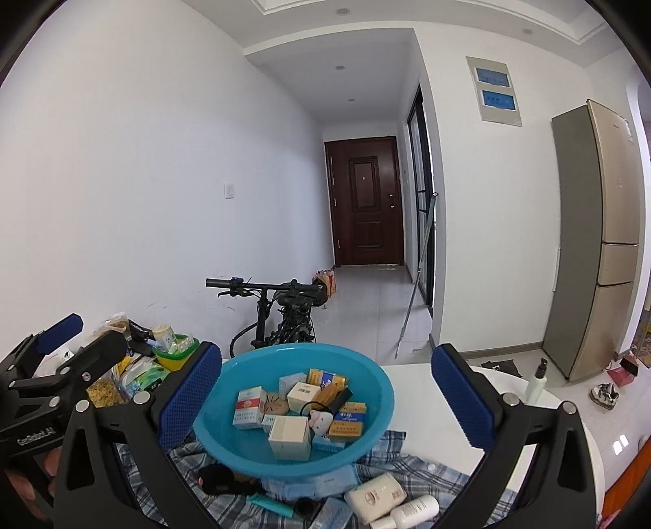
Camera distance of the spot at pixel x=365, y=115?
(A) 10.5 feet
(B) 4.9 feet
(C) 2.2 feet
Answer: (A)
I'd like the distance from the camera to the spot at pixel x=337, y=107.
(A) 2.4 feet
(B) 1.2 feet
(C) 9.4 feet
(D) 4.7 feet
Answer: (C)
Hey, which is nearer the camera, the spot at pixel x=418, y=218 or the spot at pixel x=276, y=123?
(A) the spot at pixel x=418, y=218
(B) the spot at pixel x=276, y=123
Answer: (B)
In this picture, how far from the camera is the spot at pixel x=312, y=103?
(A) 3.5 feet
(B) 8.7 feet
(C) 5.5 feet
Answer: (B)
